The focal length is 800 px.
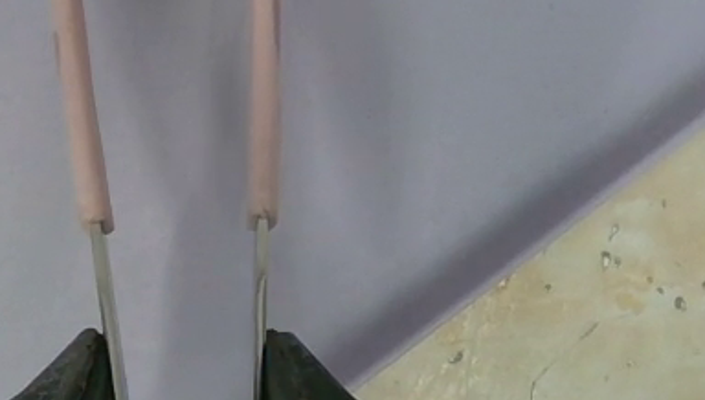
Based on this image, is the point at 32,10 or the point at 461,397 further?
the point at 461,397

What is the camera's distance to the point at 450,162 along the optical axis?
0.645 feet

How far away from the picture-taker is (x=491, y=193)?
198 millimetres

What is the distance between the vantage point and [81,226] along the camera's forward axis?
18.6 cm

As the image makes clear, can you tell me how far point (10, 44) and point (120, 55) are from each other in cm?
2.7

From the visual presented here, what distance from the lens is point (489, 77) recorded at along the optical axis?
196 mm

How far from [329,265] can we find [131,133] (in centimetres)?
5.8

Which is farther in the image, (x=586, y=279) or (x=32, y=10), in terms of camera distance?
(x=586, y=279)

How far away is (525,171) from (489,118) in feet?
0.050

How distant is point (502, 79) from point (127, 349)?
112 millimetres

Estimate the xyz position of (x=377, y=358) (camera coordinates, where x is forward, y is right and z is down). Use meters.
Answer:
(0.193, 0.005, 0.038)

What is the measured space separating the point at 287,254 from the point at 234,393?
0.038 metres

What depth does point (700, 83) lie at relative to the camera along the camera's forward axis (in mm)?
202

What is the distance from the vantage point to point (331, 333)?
197mm

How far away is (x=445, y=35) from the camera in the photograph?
0.194 meters

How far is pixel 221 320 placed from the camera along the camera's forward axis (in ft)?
0.636

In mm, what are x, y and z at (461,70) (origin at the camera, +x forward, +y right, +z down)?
(195, 25, -30)

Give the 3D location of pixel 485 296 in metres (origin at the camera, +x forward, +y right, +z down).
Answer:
(0.202, 0.032, 0.024)

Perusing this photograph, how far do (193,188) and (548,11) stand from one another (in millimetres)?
92

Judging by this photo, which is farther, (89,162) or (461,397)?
(461,397)

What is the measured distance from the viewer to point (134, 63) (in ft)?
0.614
